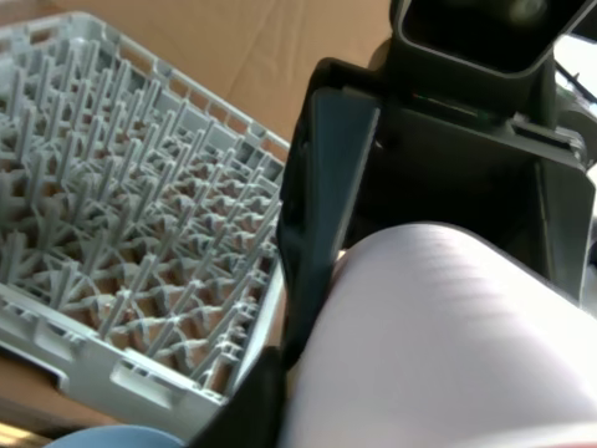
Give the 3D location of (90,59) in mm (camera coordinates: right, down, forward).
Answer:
(-341, -270, 668)

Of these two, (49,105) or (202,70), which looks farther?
(202,70)

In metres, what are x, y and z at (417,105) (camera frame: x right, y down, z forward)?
(0.040, -0.040, 0.136)

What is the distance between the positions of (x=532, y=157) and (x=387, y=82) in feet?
0.184

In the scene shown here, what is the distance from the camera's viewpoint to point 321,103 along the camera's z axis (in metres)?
0.131

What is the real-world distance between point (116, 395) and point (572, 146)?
1.301ft

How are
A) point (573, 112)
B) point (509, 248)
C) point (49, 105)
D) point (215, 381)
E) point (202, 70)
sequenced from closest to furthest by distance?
1. point (509, 248)
2. point (573, 112)
3. point (215, 381)
4. point (49, 105)
5. point (202, 70)

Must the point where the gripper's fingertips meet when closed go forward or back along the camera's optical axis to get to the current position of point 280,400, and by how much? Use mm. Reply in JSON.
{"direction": "back", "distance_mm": 20}

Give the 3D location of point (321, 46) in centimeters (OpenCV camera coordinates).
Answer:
(4.5, -34.7, 78.8)

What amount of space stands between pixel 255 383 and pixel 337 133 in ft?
0.262

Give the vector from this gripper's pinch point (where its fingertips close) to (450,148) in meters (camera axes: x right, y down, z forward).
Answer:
(0.050, -0.059, 0.040)

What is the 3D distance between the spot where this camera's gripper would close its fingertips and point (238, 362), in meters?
0.423

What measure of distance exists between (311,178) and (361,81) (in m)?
0.053

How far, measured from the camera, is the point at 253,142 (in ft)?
2.416

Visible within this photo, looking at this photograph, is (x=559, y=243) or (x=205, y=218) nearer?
(x=559, y=243)

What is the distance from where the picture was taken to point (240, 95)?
86.8cm

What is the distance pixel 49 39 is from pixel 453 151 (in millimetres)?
692

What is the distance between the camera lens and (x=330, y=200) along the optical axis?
0.372 ft

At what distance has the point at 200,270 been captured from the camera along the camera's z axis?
54.7 cm

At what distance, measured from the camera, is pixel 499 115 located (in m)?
0.145

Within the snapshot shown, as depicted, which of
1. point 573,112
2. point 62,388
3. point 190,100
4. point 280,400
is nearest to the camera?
point 280,400

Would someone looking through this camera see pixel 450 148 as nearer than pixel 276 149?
Yes

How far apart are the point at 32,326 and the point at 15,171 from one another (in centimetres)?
24.9

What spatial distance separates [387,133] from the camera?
136 mm

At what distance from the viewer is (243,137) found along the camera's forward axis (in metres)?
0.726

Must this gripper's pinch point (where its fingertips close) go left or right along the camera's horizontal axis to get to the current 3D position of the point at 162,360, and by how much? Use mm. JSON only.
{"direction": "left", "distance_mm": 153}

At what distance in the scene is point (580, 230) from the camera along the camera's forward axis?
4.56 inches
